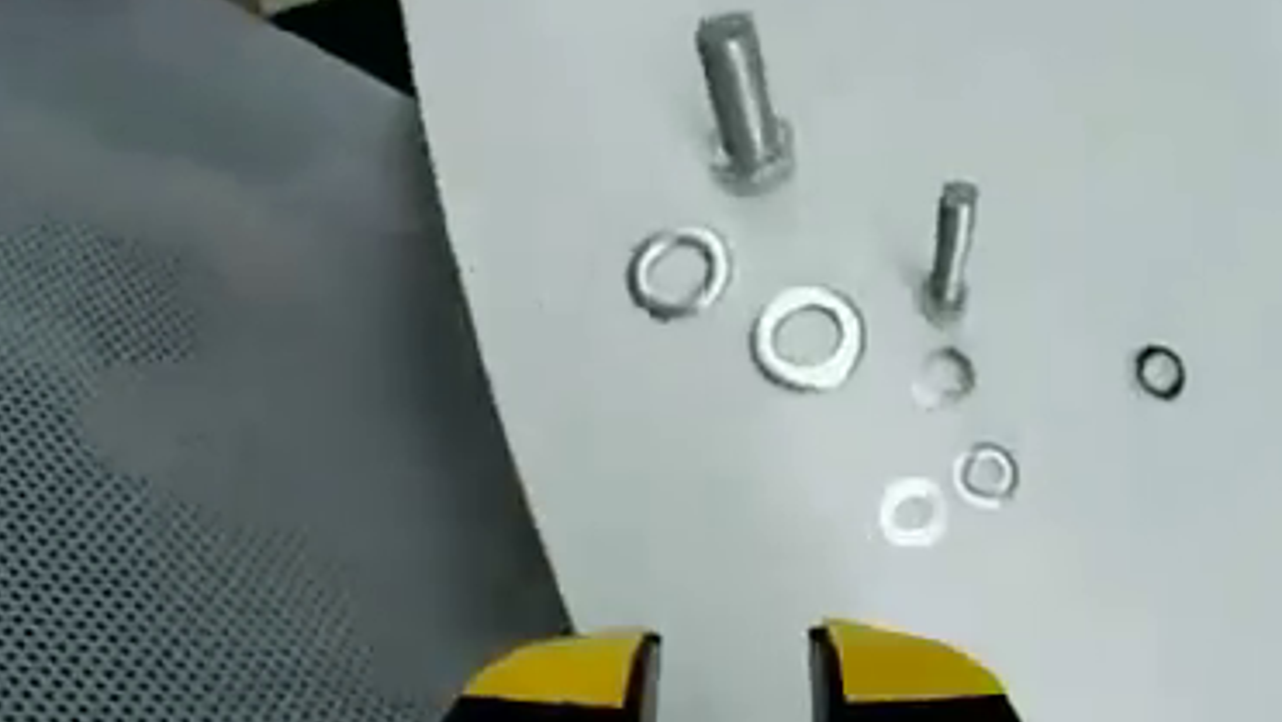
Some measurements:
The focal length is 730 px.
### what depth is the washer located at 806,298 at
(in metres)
Its depth is about 0.240 metres.

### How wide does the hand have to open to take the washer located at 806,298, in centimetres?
I'd say 3.6 centimetres.

